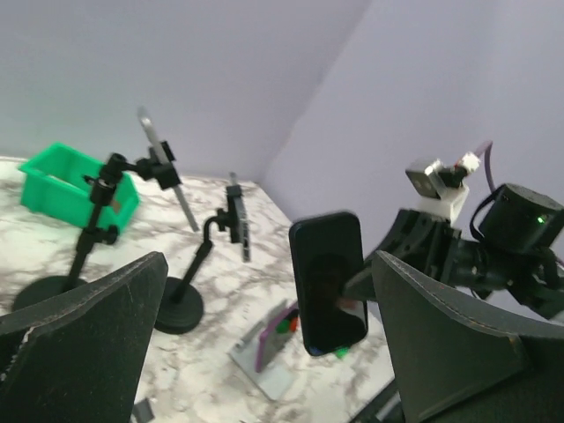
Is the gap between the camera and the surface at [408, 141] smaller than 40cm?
no
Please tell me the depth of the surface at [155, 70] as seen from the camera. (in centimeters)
72.1cm, roughly.
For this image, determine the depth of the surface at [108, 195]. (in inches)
That's 15.5in.
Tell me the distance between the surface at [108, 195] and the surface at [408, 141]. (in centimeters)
Straight line: 74.0cm.
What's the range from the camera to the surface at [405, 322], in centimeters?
Estimated at 11.1cm.
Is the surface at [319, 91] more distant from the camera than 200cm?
no
